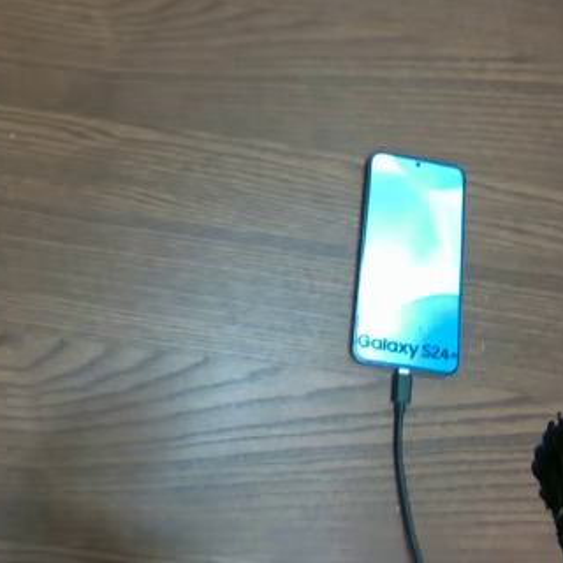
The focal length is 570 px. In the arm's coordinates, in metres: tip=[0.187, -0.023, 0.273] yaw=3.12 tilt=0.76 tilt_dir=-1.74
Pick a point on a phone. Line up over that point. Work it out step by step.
Phone: at (410, 261)
Where the gripper would land: (168, 429)
Error right in the image ≈ 0.169 m
Error up in the image ≈ 0.117 m
Image right, in the arm's axes = (cos(yaw), sin(yaw)) = (cos(3.12), sin(3.12)) = (-1.000, 0.022)
Image up, in the arm's axes = (-sin(yaw), cos(yaw)) = (-0.022, -1.000)
Move = error right × image right + error up × image up = 0.169 × (-1.000, 0.022) + 0.117 × (-0.022, -1.000) = (-0.172, -0.113) m
Target = tip + move = (0.187, -0.023) + (-0.172, -0.113) = (0.015, -0.136) m
Distance to move = √((-0.172)² + (-0.113)²) = 0.206 m
Lined up already (within 0.02 m)? 0.206 ≥ 0.02, so no
